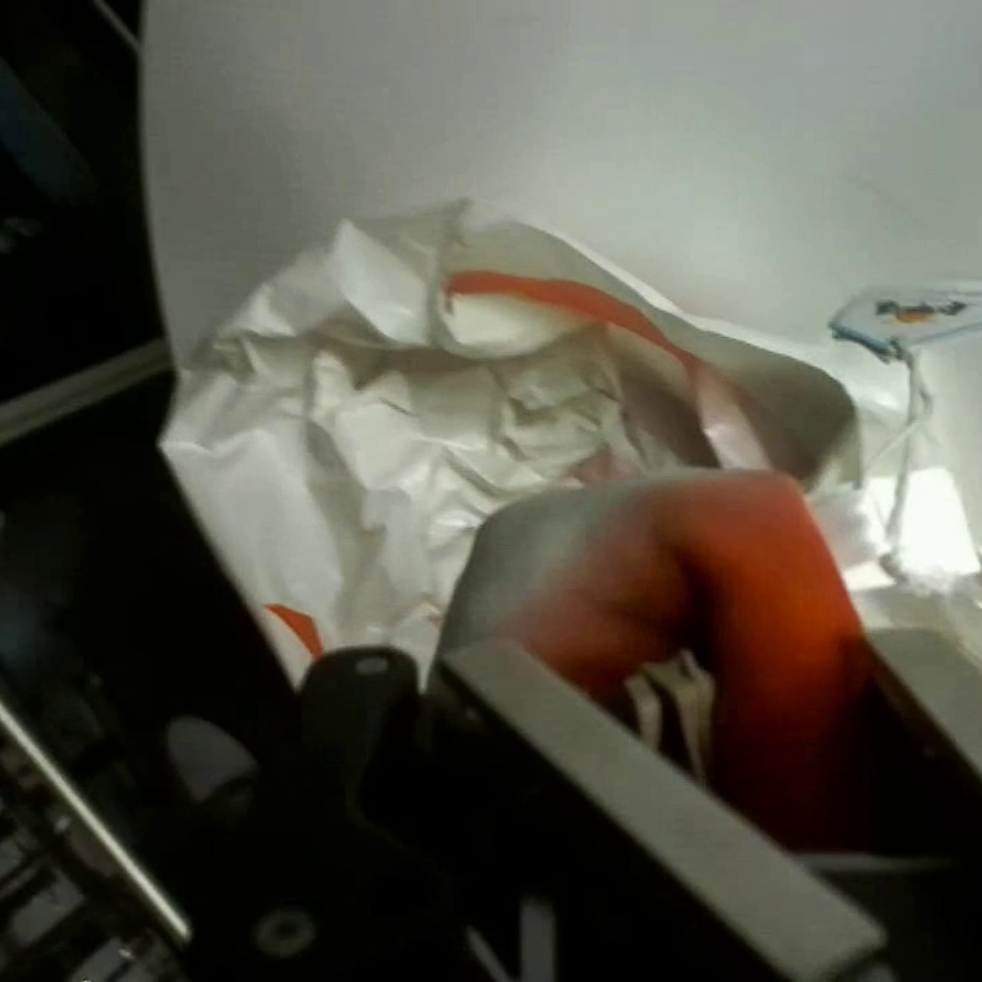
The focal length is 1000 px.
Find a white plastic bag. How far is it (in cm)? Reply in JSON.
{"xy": [449, 373], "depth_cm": 43.6}
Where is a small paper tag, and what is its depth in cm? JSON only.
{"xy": [958, 298], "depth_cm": 34.4}
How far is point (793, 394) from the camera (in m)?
0.368
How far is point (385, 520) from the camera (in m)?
0.434
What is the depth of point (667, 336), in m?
0.382
